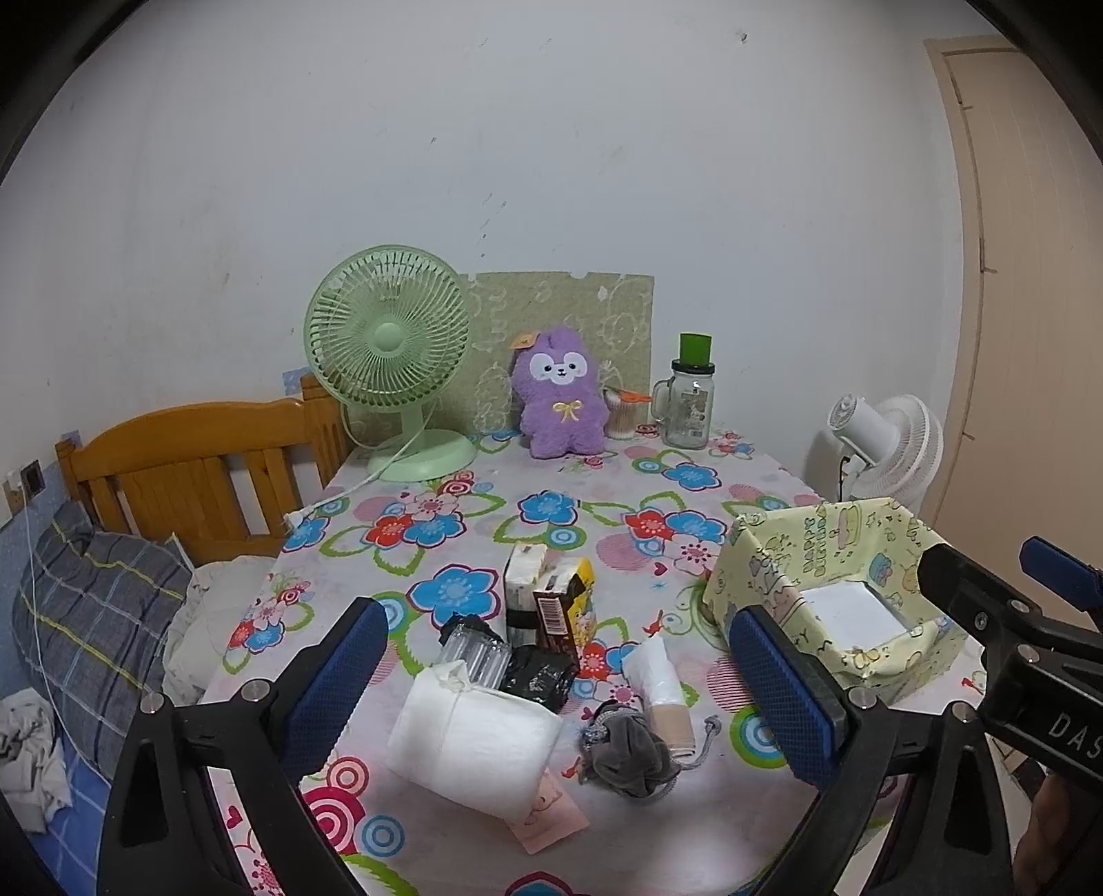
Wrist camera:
grey pouch position in the image: [627, 755]
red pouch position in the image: red pouch not visible
pixel of the jar: [689, 400]
purple plush position in the image: [562, 393]
